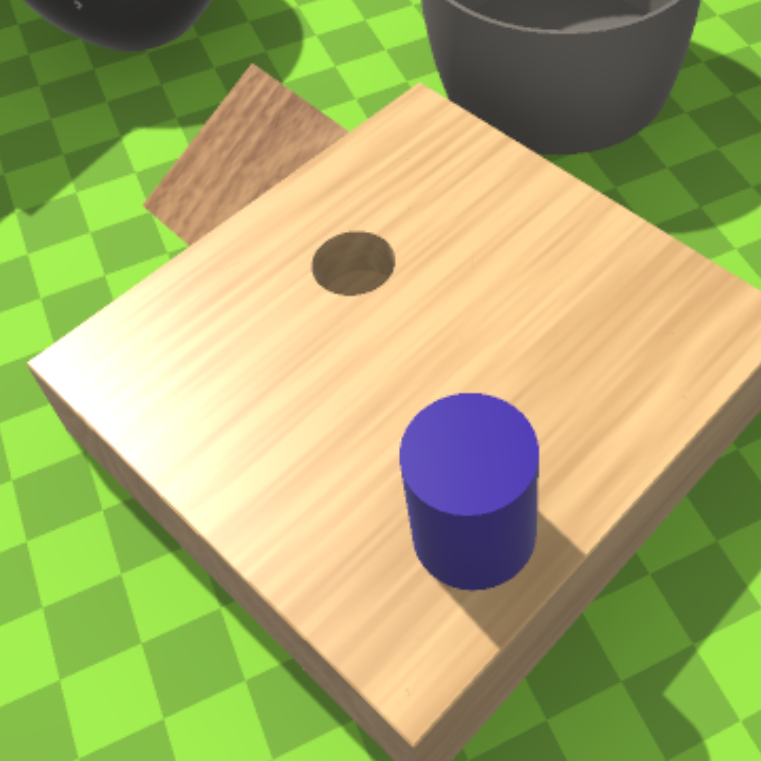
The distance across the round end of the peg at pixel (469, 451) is 29 mm.
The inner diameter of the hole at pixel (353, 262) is 24 mm.
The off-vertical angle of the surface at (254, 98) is 62°.
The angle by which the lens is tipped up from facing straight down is 34°.
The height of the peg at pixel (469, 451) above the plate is 37 mm.
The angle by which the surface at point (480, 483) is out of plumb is 90°.
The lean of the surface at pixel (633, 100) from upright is 8°.
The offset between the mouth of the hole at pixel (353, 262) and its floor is 18 mm.
